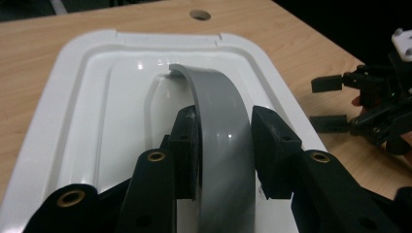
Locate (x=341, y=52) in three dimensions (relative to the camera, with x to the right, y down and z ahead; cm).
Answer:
(31.2, -14.9, 48.2)

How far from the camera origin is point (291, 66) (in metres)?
0.42

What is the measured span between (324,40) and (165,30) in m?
0.37

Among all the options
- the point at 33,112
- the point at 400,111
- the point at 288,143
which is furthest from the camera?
the point at 33,112

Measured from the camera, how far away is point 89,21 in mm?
405

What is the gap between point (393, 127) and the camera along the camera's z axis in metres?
0.23

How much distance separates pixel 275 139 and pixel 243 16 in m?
0.51

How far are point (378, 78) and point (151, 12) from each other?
1.419 ft

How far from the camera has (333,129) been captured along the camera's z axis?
254 millimetres

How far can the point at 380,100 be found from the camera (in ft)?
0.87

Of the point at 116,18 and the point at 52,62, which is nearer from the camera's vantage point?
the point at 52,62

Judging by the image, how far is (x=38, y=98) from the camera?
0.926 ft

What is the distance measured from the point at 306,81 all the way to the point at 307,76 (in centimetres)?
1.9

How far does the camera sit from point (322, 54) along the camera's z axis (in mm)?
461

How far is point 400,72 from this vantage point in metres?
0.24

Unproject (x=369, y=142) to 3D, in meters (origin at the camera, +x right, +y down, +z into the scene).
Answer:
(0.255, 0.040, 0.326)
